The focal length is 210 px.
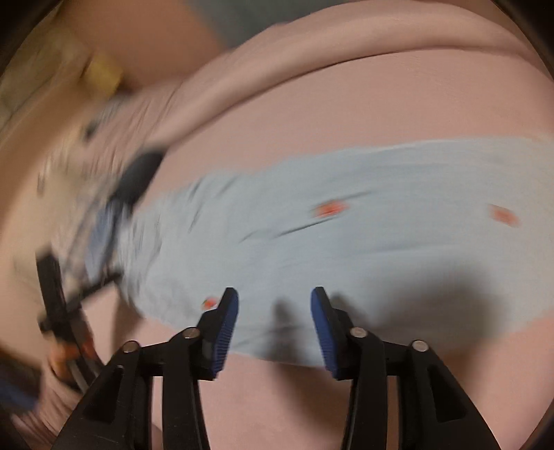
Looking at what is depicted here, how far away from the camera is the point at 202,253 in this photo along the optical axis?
0.220 metres

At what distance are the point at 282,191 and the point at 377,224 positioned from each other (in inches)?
3.60

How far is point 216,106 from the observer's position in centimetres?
43.5

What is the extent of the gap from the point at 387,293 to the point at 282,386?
8.8 centimetres

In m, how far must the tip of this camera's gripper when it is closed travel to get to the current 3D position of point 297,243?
0.048

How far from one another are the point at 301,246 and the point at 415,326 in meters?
0.099

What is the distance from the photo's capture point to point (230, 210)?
0.744 ft

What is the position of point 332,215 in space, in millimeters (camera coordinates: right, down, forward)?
(44, -16, 157)

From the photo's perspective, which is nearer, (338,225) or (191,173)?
(338,225)

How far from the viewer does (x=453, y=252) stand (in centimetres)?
9.4

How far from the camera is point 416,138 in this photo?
144mm

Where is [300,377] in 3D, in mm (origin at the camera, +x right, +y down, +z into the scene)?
(16, 87, 111)

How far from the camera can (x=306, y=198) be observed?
0.574 feet

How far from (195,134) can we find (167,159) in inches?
5.05

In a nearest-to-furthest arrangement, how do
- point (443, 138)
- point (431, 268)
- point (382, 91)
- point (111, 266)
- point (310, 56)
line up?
point (431, 268) → point (443, 138) → point (382, 91) → point (310, 56) → point (111, 266)

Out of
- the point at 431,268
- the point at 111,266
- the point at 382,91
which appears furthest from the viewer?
the point at 111,266

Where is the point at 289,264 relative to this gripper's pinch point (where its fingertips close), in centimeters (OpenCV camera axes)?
(1.0, -1.6, 2.8)

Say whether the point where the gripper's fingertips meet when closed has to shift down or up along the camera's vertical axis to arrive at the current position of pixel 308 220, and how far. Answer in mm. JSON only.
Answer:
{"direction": "up", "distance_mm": 49}

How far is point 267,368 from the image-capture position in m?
0.125

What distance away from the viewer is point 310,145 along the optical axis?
0.676ft

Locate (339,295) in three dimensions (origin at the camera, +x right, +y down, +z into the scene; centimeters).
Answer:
(4.0, 3.7, 12.6)

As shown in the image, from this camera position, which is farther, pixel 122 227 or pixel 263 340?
pixel 122 227

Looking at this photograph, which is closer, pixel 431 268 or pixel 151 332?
pixel 431 268

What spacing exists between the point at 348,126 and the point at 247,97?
12.65 inches

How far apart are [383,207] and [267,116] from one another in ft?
0.845

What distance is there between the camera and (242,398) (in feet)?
0.395

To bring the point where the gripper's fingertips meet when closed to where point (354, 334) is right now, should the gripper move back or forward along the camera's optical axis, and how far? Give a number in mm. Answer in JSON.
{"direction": "back", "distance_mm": 56}
